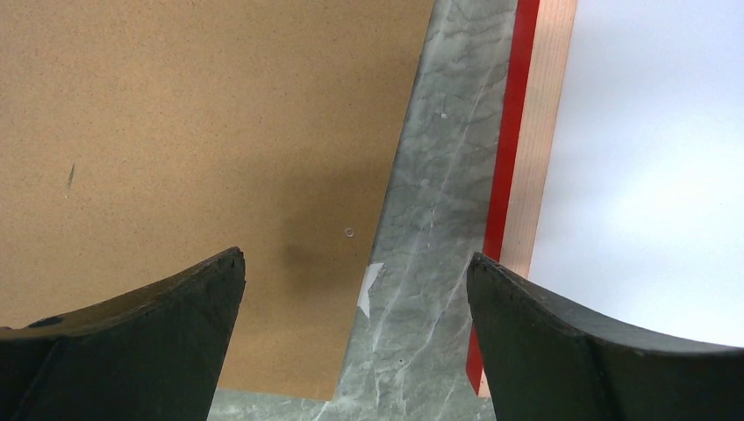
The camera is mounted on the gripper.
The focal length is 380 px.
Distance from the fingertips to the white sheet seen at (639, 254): 16.6 centimeters.
